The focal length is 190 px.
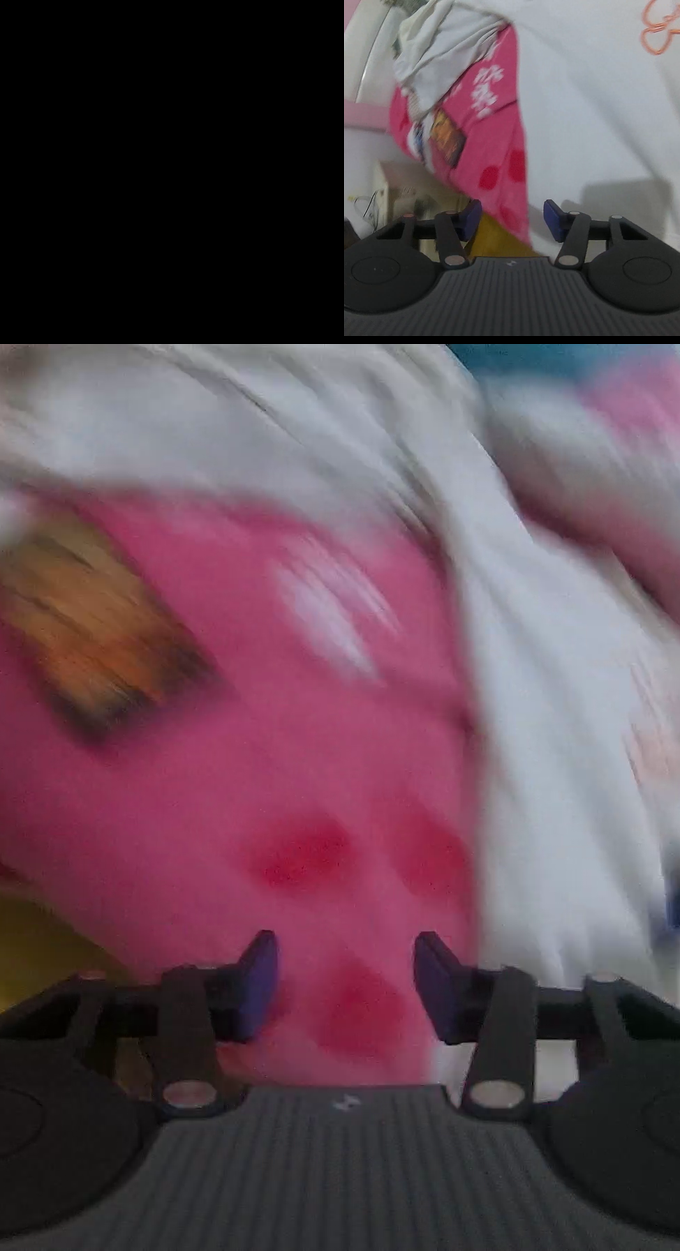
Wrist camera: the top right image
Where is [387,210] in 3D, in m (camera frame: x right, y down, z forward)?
(-0.495, 0.167, 0.644)

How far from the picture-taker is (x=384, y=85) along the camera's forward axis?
69.5 centimetres

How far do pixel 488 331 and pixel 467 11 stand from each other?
0.46 meters

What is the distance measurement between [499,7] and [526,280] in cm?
42.4

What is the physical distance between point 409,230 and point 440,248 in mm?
20

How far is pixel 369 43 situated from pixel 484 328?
3.371 ft

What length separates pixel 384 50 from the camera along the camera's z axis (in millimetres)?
615

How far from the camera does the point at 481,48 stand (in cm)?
33.4

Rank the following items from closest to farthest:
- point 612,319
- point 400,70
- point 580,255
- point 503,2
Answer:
point 612,319 → point 580,255 → point 503,2 → point 400,70

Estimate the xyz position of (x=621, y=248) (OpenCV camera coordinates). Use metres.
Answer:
(0.040, 0.030, 0.059)

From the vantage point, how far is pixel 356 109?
2.130 ft

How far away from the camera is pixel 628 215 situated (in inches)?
7.00

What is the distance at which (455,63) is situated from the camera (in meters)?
0.36

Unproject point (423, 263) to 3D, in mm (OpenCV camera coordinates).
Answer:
(-29, 31, 53)

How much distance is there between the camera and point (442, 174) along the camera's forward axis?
0.45 metres

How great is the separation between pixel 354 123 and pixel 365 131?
0.08 metres

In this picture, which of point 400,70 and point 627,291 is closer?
point 627,291

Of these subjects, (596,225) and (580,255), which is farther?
(596,225)

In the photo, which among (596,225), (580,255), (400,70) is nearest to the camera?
(580,255)

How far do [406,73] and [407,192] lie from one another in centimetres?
46.5

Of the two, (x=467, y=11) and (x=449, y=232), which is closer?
(x=449, y=232)

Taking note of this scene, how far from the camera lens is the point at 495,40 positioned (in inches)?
12.83

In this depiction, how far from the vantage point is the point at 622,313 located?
0.110ft
